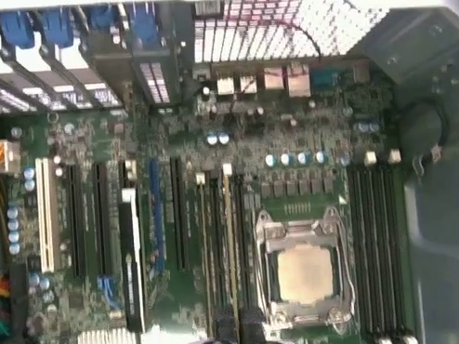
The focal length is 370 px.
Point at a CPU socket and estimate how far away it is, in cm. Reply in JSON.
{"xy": [306, 289], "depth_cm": 29.1}
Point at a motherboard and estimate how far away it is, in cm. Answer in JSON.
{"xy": [314, 235], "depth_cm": 29.5}
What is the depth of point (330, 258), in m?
0.293
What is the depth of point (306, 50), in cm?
25.5
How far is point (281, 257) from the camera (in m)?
0.291
